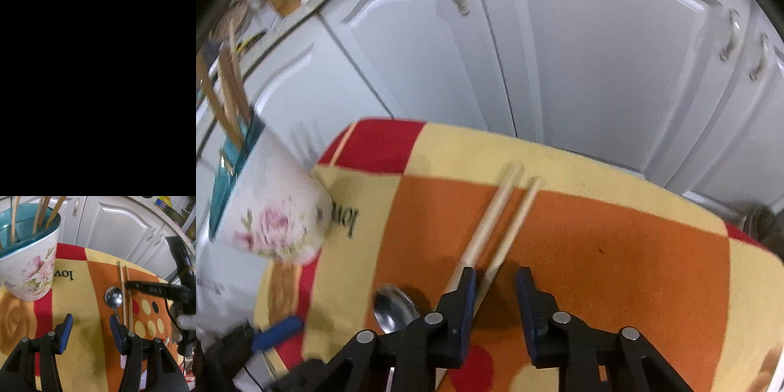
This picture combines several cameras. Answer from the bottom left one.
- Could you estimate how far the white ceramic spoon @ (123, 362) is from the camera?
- Its depth is about 13.0 centimeters.
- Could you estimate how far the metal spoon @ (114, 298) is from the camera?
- Its depth is about 16.7 centimeters.
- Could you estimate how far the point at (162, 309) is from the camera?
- Its depth is about 22.8 centimeters.
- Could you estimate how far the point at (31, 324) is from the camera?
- Its depth is about 11.7 centimeters.
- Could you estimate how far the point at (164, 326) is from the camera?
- Its depth is about 20.0 centimeters.
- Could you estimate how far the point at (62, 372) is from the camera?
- Its depth is about 9.6 centimeters.
